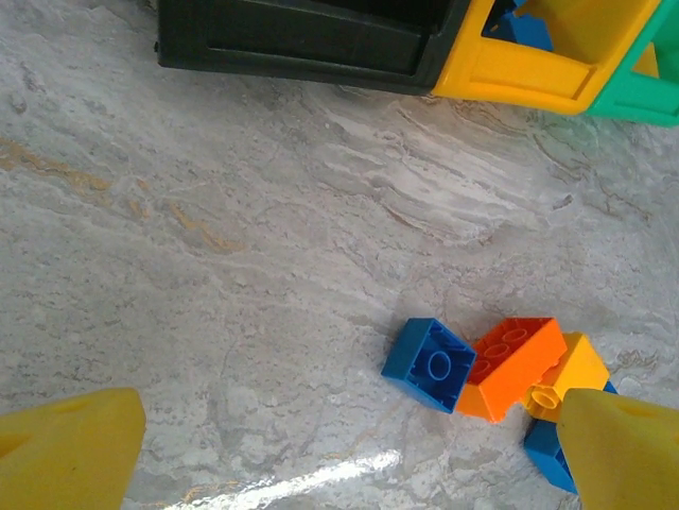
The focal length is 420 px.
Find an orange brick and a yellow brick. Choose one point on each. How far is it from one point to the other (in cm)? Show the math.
Orange brick: pixel (522, 345), depth ≈ 20.3 cm
Yellow brick: pixel (580, 369), depth ≈ 21.8 cm
Gap in the image plane ≈ 4.1 cm
Depth gap = 21.8 - 20.3 = 1.5 cm
Distance = √(gap in the image plane² + depth gap²) = √(4.1² + 1.5²) = 4.4 cm
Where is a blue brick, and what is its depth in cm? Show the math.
Pixel: (430, 361)
Edge pixels: (395, 344), (466, 380)
Apparent span = √((466 - 395)² + (380 - 344)²) = 80 px
True span ≈ 3.6 cm
Depth = focal length × true span / apparent span = 420 × 3.6 / 80 = 18.9 cm
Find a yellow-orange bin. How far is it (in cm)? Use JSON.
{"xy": [592, 32], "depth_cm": 23.7}
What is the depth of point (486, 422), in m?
0.225
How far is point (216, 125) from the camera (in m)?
0.176
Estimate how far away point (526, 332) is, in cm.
21.6
